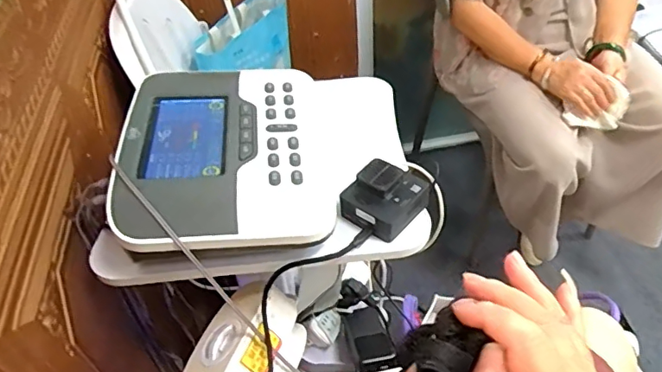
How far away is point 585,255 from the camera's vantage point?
1.377m

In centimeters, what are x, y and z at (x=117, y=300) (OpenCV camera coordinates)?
(-30.0, 16.0, 72.6)

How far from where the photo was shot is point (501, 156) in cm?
108.5

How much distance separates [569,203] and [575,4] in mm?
421

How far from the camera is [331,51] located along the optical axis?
145.0 centimetres

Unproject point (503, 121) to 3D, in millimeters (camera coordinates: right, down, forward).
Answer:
(341, -127, 1023)

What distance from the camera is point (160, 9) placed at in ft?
3.521

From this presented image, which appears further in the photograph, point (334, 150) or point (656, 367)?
point (656, 367)

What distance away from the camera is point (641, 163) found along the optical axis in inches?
41.07

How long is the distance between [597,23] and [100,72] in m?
0.966

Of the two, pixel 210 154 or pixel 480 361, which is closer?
pixel 480 361

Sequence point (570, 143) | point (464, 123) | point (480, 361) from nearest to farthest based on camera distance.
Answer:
point (480, 361) → point (570, 143) → point (464, 123)

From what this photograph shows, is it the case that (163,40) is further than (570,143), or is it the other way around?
(163,40)

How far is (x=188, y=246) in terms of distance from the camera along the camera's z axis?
1.658ft

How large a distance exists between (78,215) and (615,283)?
4.043ft

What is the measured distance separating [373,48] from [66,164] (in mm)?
1048

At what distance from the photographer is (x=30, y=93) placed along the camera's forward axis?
59.6 cm

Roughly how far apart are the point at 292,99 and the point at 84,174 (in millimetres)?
299

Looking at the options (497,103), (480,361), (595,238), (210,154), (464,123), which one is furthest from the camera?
(464,123)

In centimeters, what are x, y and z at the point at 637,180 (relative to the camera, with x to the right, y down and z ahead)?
(63.4, -1.2, 106.8)

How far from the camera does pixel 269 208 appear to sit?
521mm

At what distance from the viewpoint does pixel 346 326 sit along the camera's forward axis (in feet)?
2.765

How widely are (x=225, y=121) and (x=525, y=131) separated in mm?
599
